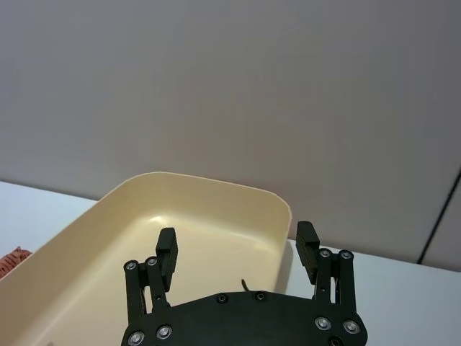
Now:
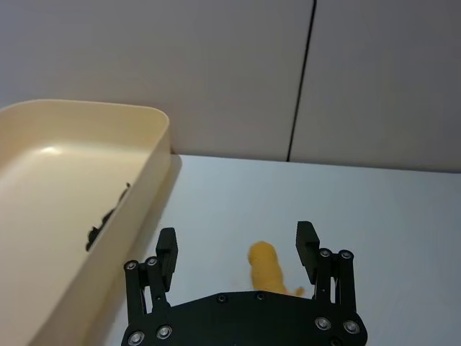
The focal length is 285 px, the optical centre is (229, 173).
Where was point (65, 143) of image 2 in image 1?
[173, 214]
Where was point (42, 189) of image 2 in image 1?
hidden
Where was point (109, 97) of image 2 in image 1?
[226, 176]
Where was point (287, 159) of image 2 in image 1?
[419, 261]
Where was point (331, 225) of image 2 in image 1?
out of view
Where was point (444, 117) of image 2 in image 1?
out of view
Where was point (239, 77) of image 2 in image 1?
[379, 171]
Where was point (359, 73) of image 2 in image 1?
out of view
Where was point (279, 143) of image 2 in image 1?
[414, 243]
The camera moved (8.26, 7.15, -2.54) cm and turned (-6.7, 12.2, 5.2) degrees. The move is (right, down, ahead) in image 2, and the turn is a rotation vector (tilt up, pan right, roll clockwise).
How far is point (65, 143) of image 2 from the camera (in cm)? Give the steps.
Same point in image 1: (173, 214)
Lens distortion: small
With the camera's turn undone = (173, 214) rotated by (6.7, -12.2, -5.2) degrees = (110, 190)
Shift in y = 190 - 143 = 47 px
Pixels from centre = 190 - 173 = 17 px
Depth = (focal length * move down - pixels from centre * move ahead) / shift = (285 * 7.15 - 17 * (-2.54)) / 47 = (2037.75 - (-43.18)) / 47 = 2080.93 / 47 = 44.3 cm
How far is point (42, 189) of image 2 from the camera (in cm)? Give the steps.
Same point in image 1: hidden, so can't triangulate
Depth ≈ 37.9 cm
